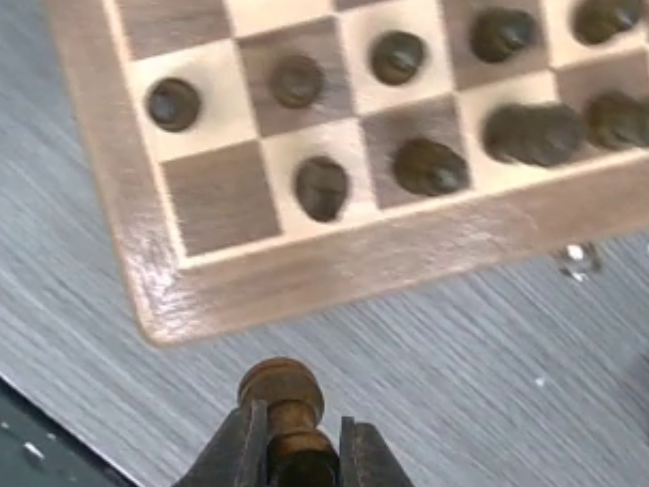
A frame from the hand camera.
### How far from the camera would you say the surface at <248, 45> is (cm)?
25.1 centimeters.

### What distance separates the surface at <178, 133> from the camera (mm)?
254 millimeters.

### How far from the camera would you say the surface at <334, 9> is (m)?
0.252 meters.

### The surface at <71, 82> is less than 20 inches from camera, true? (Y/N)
Y.

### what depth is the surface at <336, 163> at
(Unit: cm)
25.8 centimeters.

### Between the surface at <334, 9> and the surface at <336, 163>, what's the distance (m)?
0.044 meters.

